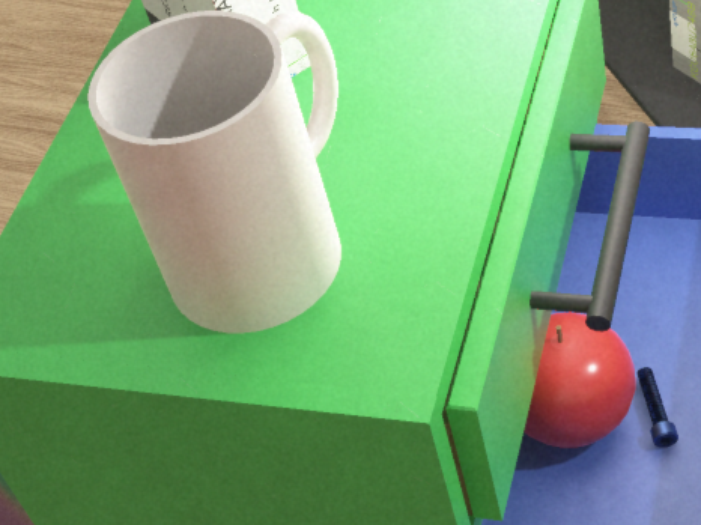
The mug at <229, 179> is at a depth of 20.7 in.
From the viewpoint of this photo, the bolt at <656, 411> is 28.8 in away.
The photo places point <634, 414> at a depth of 29.3 in.
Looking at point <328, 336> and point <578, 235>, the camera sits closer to point <328, 336>.
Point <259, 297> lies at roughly 22.4 in from the camera.
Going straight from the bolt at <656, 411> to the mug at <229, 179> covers 11.8 in.
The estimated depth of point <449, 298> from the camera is 22.6 in.
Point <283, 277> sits 22.4 in from the camera.
